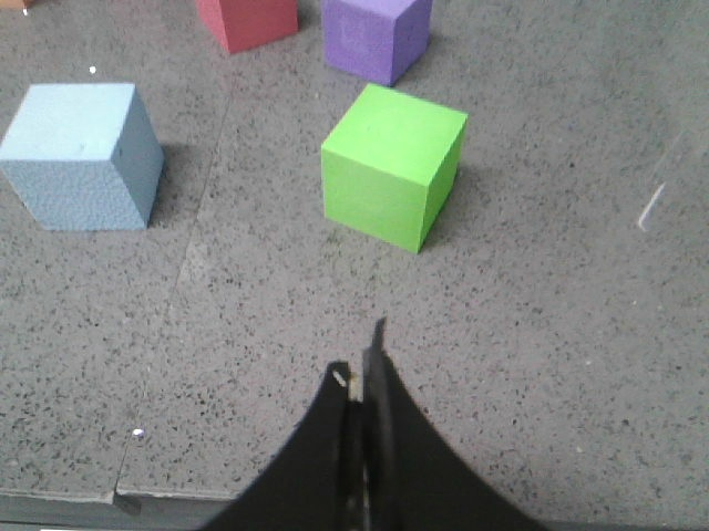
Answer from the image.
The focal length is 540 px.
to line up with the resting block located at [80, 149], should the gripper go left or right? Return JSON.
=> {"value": "left"}
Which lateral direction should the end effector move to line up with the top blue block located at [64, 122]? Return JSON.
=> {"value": "left"}
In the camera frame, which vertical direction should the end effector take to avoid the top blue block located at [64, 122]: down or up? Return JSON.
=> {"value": "down"}
